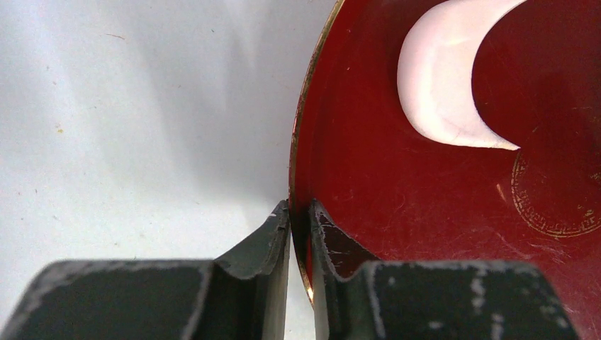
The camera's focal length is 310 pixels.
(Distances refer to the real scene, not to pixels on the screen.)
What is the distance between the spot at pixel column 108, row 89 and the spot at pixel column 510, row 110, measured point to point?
19.3 centimetres

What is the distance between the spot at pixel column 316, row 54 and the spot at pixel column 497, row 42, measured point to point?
8.7 centimetres

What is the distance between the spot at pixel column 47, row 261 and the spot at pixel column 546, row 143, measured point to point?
25.8 centimetres

